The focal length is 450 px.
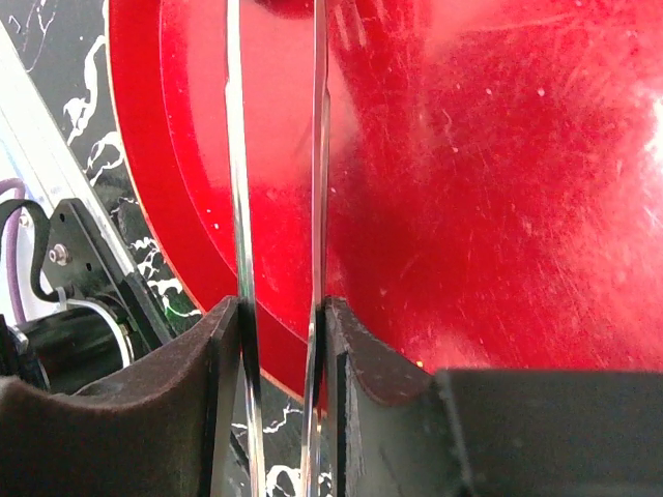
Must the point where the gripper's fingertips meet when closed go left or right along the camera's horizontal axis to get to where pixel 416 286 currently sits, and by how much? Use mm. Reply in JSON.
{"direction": "right", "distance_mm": 50}

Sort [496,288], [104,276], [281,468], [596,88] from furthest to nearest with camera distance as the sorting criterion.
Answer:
[104,276] > [281,468] > [496,288] > [596,88]

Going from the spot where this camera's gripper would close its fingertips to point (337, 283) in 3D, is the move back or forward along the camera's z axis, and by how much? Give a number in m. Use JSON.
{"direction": "forward", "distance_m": 0.047}

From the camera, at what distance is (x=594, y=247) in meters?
0.15

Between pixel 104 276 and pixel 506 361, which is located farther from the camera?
pixel 104 276

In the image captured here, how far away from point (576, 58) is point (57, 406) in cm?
15.8

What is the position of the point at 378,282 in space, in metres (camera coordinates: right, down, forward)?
(0.019, 0.014, 0.185)

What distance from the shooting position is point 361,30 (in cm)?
17.0

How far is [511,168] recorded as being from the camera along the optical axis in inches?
6.04

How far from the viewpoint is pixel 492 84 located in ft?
0.50

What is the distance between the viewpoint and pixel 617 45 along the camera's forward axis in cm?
13.4

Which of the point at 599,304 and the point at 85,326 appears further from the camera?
the point at 85,326

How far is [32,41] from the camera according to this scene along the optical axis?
0.926ft

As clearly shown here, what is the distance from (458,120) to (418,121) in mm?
14

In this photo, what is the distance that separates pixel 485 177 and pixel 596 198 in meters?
0.03

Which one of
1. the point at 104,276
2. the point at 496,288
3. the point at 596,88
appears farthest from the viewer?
the point at 104,276

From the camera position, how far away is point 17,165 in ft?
1.05

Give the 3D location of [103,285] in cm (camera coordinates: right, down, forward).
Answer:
(-14.7, 2.4, 28.0)

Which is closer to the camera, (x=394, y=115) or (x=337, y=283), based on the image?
(x=394, y=115)

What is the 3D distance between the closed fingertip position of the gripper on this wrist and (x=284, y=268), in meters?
0.06

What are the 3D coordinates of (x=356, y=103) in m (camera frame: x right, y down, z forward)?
(0.010, -0.057, 0.176)

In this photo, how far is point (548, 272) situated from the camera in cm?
15.3

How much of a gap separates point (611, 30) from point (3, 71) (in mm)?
367

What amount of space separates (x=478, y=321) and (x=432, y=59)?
95 mm

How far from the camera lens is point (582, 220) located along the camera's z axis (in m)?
0.15

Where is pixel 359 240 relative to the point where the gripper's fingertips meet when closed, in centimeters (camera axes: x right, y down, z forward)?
(2.8, -2.2, 3.8)

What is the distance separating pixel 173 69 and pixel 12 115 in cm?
17.9
